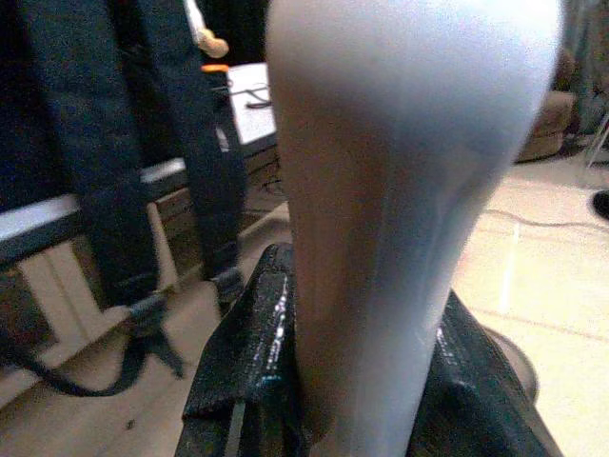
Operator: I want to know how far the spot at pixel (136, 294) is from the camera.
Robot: About 290 millimeters.
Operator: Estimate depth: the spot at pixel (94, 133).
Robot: About 234 millimeters.
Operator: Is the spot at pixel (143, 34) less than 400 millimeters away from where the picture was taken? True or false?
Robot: true
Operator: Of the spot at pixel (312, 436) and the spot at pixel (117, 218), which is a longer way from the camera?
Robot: Farther: the spot at pixel (117, 218)
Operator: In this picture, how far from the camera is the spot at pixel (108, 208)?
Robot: I'd say 251 millimeters.
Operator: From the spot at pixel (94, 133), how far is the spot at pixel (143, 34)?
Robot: roughly 70 millimeters
